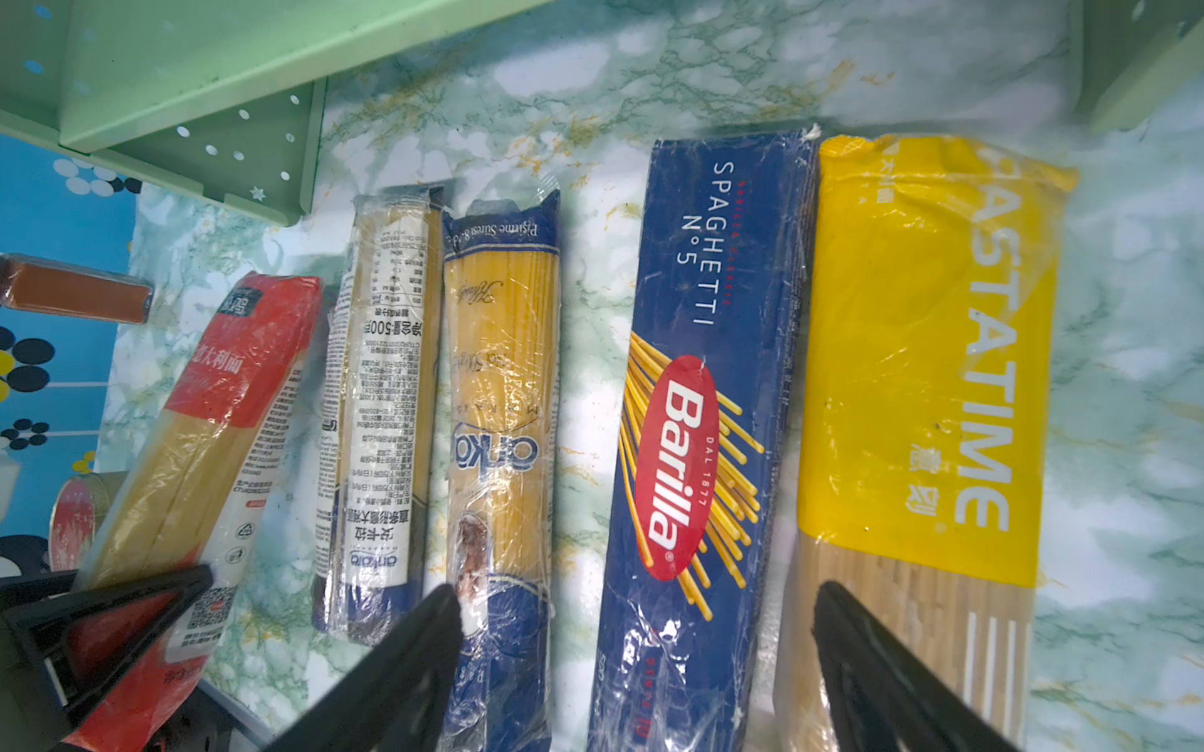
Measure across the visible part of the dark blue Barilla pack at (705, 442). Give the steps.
True size ≈ 6.6 cm
Edge pixels: (620, 433), (781, 451)
Size in the image = √((781 − 620)² + (451 − 433)²) = 162 px
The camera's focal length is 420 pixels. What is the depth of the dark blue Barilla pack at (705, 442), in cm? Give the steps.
Depth = focal length × true size / size in the image = 420 × 6.6 / 162 = 17.1 cm
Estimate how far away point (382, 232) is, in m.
0.268
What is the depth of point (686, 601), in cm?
16.3
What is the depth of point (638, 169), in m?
0.235
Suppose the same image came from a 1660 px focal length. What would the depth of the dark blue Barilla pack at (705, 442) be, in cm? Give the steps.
Depth = focal length × true size / size in the image = 1660 × 6.6 / 162 = 67.6 cm
